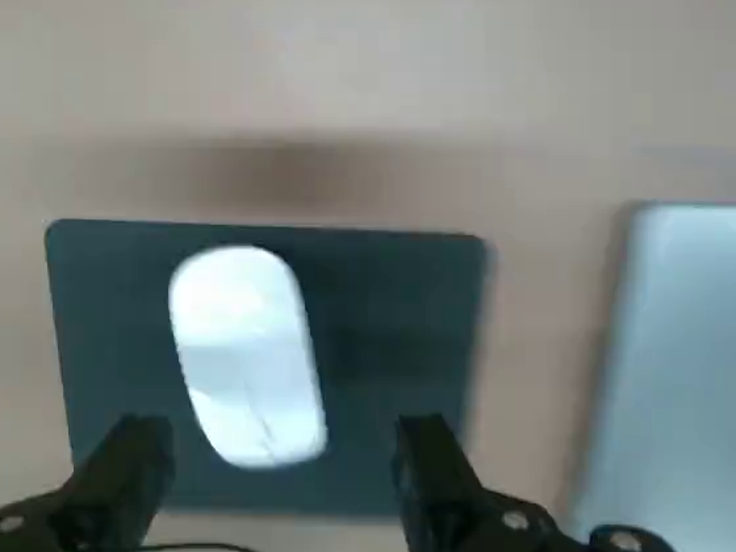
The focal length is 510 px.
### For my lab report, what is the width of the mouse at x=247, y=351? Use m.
Approximately 0.058 metres

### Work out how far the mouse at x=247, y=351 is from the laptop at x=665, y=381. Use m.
Approximately 0.199 metres

